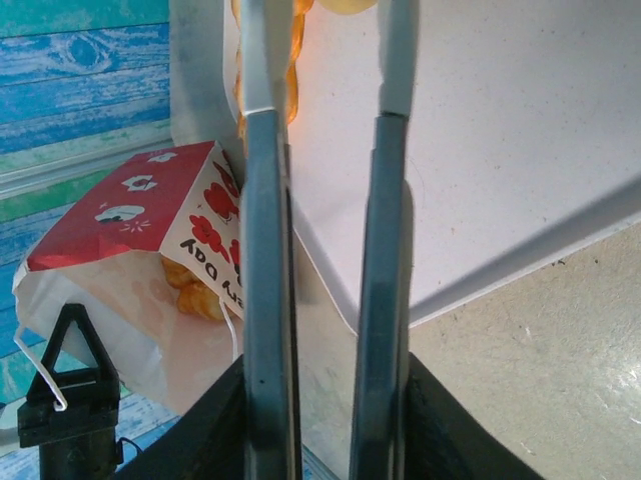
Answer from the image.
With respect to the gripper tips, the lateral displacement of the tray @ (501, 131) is 6.4 centimeters right.
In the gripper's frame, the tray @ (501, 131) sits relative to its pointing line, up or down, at 4.1 centimeters up.
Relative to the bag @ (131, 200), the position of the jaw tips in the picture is lower.
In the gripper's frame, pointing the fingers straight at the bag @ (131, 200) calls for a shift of 18.3 centimeters left and 6.6 centimeters down.
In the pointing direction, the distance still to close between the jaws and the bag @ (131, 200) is 26.9 centimeters.
